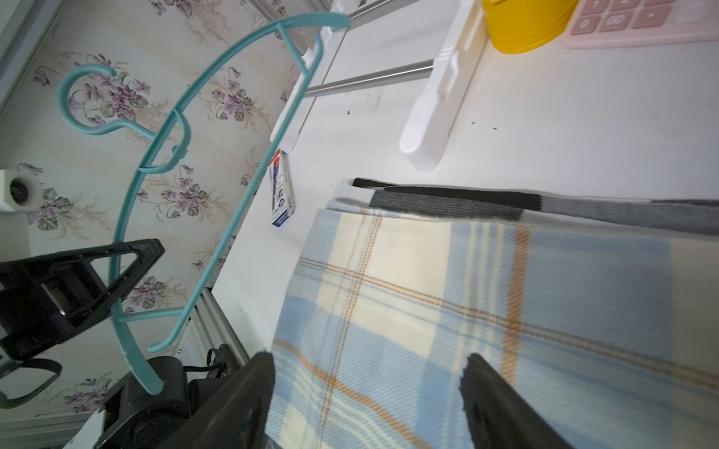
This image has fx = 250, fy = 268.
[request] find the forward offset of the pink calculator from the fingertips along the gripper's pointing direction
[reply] approx. 20.8 cm
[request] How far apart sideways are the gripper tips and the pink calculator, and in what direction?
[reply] right: 21.2 cm
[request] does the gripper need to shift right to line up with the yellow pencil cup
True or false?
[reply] true
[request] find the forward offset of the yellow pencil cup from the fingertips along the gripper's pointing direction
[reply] approx. 24.8 cm
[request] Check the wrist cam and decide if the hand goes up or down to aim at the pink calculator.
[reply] up
